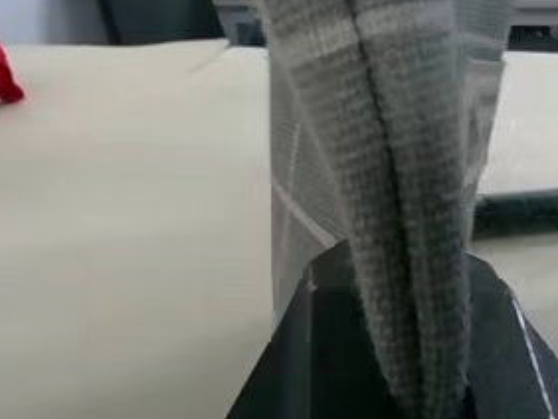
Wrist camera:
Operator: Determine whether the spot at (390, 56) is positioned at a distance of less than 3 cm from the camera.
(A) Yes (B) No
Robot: B
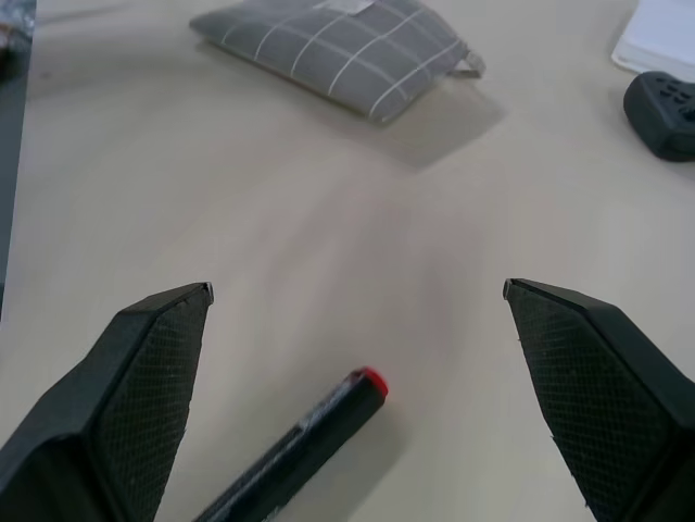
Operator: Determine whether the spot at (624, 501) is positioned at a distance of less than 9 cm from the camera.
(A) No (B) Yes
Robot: B
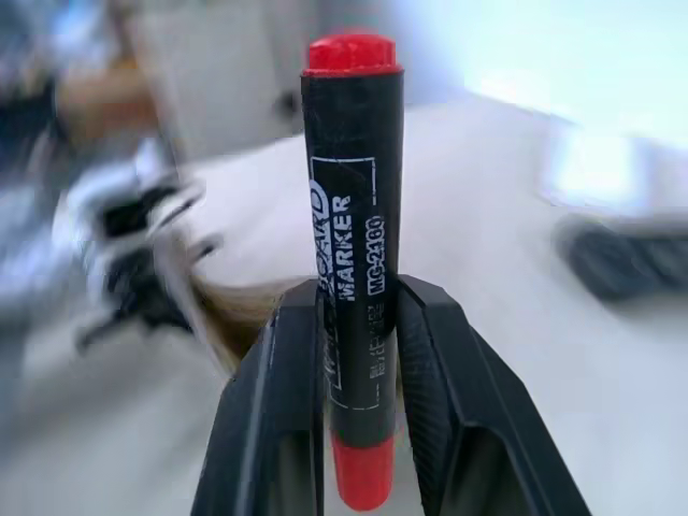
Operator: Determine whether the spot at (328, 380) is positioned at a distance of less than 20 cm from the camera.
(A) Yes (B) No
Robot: A
